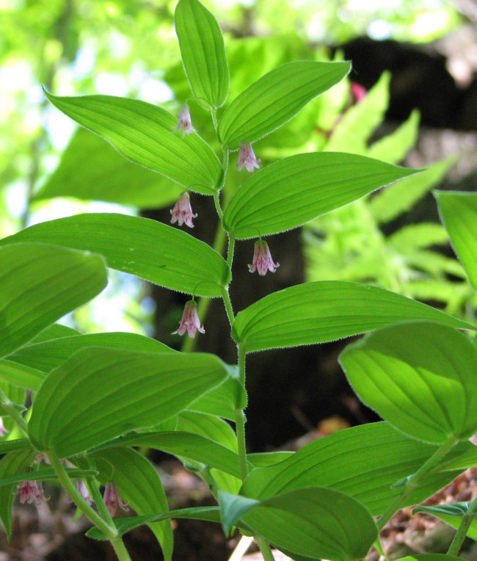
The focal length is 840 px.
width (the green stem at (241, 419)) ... 0.1 inches
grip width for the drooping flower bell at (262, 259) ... 0.4 inches
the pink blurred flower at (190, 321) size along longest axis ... 0.4 inches
